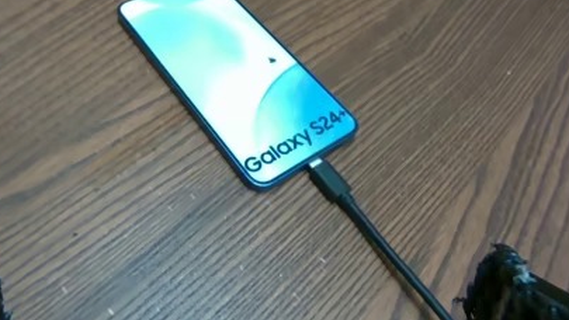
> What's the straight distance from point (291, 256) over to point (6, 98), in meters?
roughly 0.176 meters
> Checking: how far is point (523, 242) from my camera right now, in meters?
Approximately 0.252 meters.
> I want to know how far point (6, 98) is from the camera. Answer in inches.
It's roughly 9.2 inches from the lens.
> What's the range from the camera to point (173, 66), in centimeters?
Around 25.9 centimeters.
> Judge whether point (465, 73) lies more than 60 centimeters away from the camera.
no
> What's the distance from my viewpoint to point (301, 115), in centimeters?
About 25.7 centimeters.
